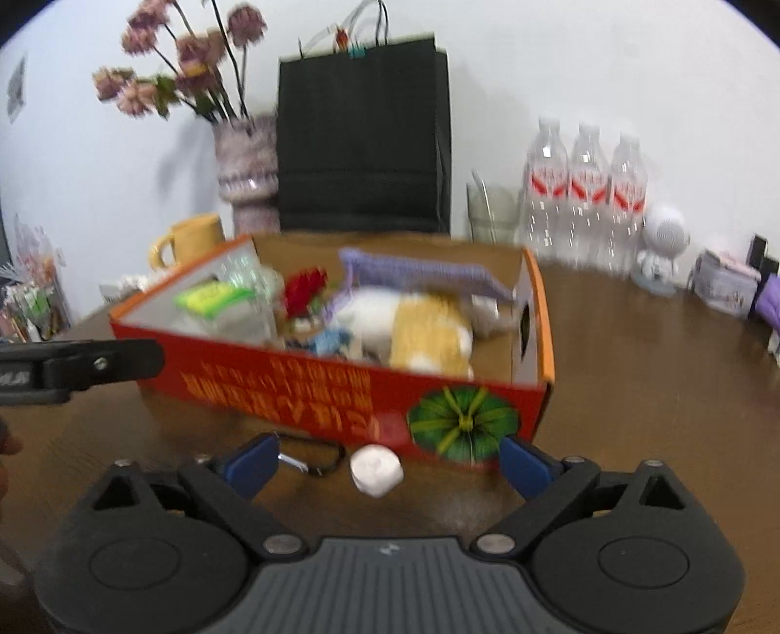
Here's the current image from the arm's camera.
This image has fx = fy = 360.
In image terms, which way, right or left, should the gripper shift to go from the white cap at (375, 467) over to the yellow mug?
left
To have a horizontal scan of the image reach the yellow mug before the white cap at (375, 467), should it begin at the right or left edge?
left
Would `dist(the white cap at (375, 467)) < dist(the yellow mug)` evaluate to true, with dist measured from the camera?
yes
